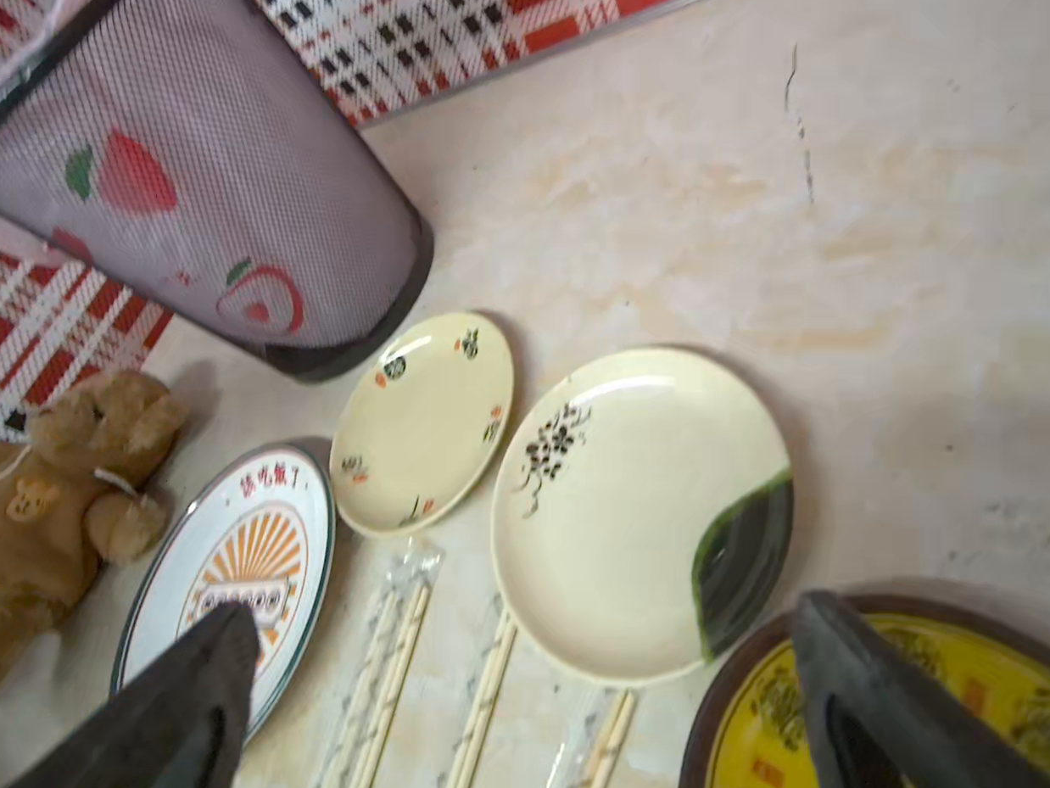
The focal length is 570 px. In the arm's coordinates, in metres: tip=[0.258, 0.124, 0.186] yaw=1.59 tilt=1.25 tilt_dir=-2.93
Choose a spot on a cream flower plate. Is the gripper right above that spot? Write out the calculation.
Cream flower plate: pixel (424, 416)
Where the gripper would land: (765, 776)
Offset right in the image ≈ -0.180 m
Offset up in the image ≈ 0.199 m
Image right, in the arm's axes = (cos(yaw), sin(yaw)) = (cos(1.59), sin(1.59)) = (-0.019, 1.000)
Image up, in the arm's axes = (-sin(yaw), cos(yaw)) = (-1.000, -0.019)
Move = offset right × image right + offset up × image up = -0.180 × (-0.019, 1.000) + 0.199 × (-1.000, -0.019) = (-0.196, -0.184) m
New position = tip + move = (0.258, 0.124) + (-0.196, -0.184) = (0.062, -0.060) m
Distance to move = √((-0.196)² + (-0.184)²) = 0.269 m
Lined up (within 0.02 m)? 0.269 ≥ 0.02, so no
